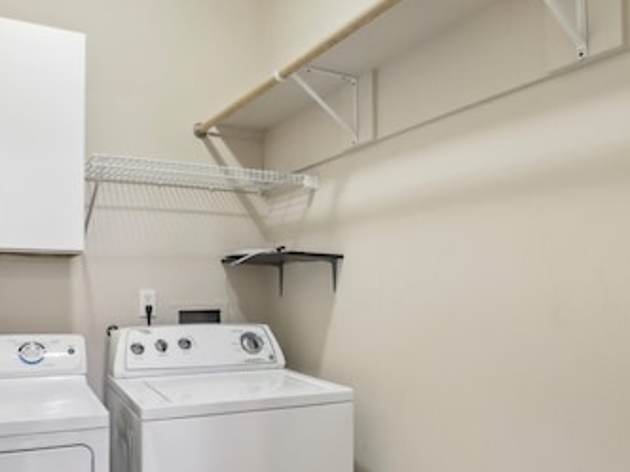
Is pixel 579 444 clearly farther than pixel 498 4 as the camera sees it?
No

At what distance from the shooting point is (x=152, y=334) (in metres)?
2.03

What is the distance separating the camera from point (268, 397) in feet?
5.32

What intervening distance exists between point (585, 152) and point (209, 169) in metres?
1.48

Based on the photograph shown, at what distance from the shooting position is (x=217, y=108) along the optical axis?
263 centimetres

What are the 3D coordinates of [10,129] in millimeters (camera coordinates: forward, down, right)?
(1795, -355, -1033)

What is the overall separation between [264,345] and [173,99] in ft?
3.91

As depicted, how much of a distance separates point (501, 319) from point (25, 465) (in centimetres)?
128

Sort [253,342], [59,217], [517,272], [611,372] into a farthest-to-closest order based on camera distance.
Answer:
[253,342], [59,217], [517,272], [611,372]

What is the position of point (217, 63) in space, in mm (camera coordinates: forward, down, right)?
(2650, -809, -477)

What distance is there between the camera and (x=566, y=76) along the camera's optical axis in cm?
141

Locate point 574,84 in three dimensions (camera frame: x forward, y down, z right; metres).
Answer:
(1.39, -0.35, 0.61)

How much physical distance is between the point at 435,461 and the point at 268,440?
0.52m

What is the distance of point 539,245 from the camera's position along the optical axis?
142 centimetres

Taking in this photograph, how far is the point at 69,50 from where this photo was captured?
1926 millimetres

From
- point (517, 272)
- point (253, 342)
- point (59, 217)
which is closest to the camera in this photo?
point (517, 272)

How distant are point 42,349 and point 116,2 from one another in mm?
1520

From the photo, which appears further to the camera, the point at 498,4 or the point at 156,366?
the point at 156,366

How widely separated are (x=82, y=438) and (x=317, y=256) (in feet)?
3.60

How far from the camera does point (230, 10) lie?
2711mm

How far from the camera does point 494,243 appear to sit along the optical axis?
1.54 m

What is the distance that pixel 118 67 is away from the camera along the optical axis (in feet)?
7.77

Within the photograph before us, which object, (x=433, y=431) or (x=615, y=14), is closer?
(x=615, y=14)
